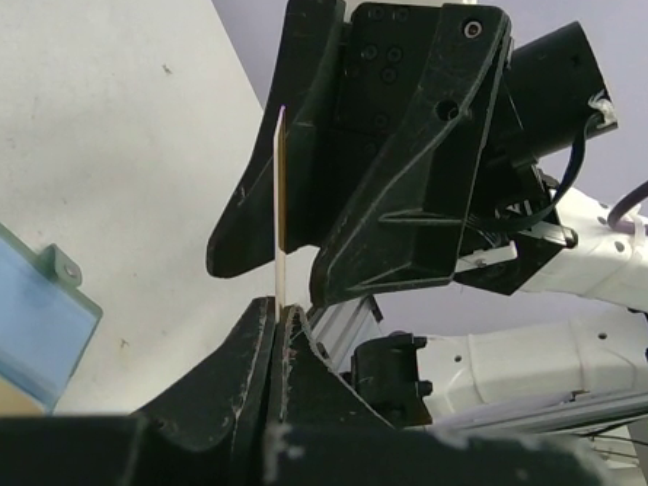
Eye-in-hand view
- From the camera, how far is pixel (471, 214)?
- Close to 31.8 centimeters.
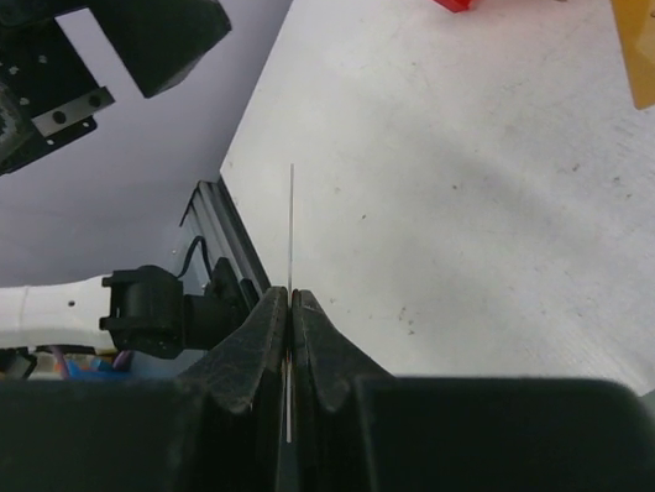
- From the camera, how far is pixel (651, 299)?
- Close to 23.7 centimeters.
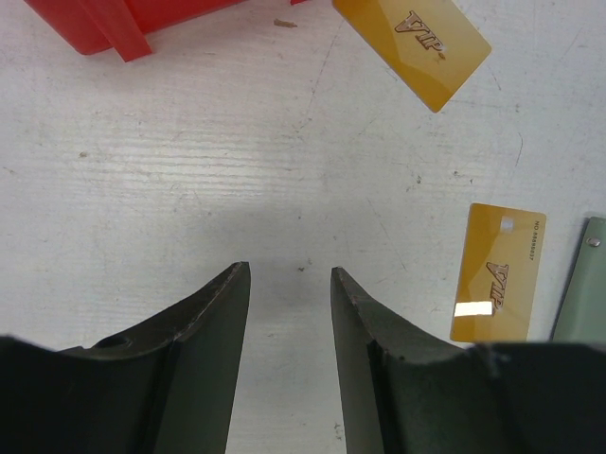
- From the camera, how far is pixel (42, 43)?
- Close to 17.7 centimeters.
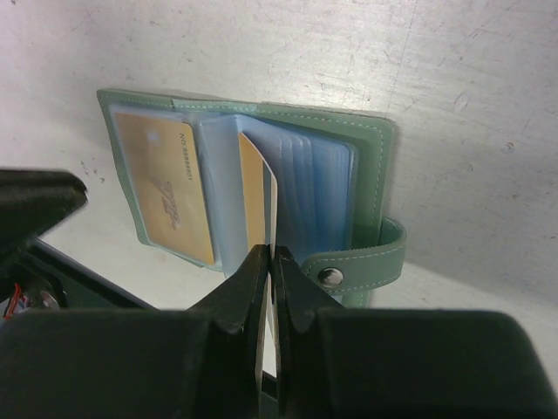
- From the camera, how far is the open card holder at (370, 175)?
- Close to 13.7 centimeters.
